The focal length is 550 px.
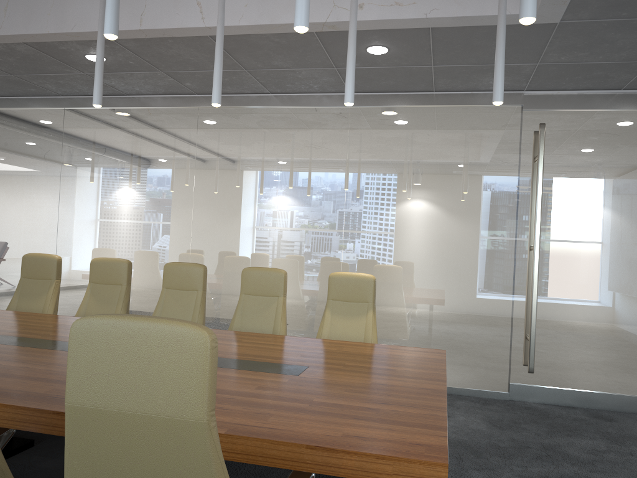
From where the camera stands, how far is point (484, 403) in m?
6.07

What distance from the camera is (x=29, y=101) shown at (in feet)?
25.3

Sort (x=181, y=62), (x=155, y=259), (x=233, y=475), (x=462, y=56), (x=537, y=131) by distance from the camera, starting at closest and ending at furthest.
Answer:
1. (x=233, y=475)
2. (x=462, y=56)
3. (x=181, y=62)
4. (x=537, y=131)
5. (x=155, y=259)

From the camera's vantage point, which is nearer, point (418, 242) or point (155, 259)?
point (418, 242)

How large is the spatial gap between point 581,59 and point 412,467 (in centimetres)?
460

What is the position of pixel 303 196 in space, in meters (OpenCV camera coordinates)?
(-0.18, -0.53, 6.83)

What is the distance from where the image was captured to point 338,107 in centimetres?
676

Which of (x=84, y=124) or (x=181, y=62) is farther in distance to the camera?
(x=84, y=124)

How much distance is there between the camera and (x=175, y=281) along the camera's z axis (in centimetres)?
525

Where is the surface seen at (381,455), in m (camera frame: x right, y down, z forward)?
(0.23, 0.77, 1.97)

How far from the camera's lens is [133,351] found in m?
1.51

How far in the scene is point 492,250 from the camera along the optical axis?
632cm

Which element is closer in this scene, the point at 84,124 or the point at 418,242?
the point at 418,242

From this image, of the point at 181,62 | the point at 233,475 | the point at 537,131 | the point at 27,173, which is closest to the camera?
the point at 233,475

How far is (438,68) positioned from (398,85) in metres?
0.74

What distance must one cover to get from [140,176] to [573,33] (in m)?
5.33

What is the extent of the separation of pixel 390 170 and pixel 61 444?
14.4 feet

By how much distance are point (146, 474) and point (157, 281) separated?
5.93 metres

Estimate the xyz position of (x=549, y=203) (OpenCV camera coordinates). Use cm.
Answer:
(261, -40, 623)

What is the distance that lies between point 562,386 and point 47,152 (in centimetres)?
725

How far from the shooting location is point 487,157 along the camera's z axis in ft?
20.9

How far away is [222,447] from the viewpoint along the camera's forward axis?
82.8 inches

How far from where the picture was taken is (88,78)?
664cm
